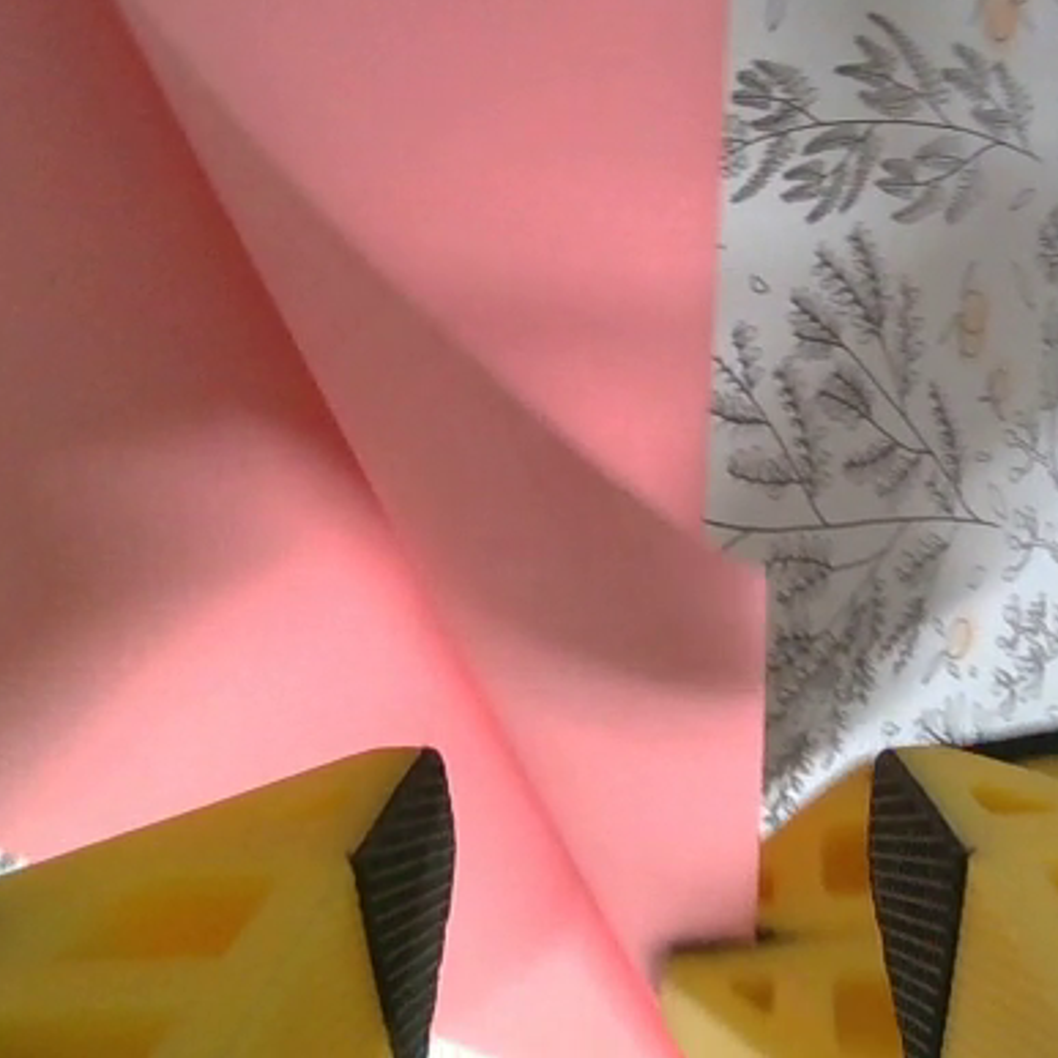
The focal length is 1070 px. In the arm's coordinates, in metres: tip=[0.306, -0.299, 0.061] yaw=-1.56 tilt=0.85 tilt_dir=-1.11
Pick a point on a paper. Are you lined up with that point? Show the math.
Paper: at (315, 296)
Going straight down, the gripper lands at: (374, 663)
Offset right in the image ≈ -0.006 m
Offset up in the image ≈ 0.044 m
Image right, in the arm's axes = (cos(yaw), sin(yaw)) = (cos(-1.56), sin(-1.56)) = (0.011, -1.000)
Image up, in the arm's axes = (-sin(yaw), cos(yaw)) = (1.000, 0.011)
Move = offset right · image right + offset up · image up = -0.006 · (0.011, -1.000) + 0.044 · (1.000, 0.011) = (0.044, 0.006) m
New position = tip + move = (0.306, -0.299) + (0.044, 0.006) = (0.350, -0.293) m
Length of the move = √(0.044² + 0.006²) = 0.044 m
Lined up (within 0.02 m)? 0.044 ≥ 0.02, so no
